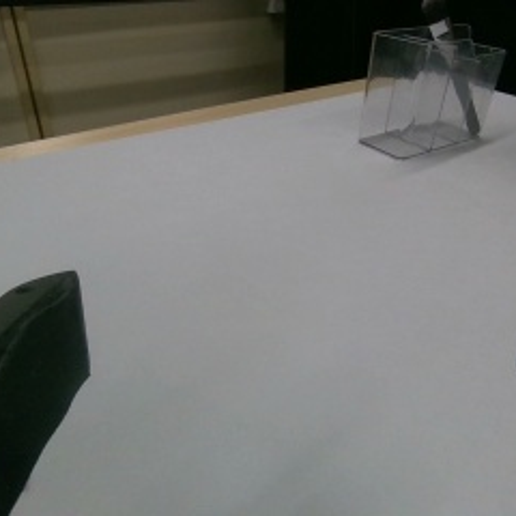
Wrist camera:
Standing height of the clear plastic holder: 0.098 m
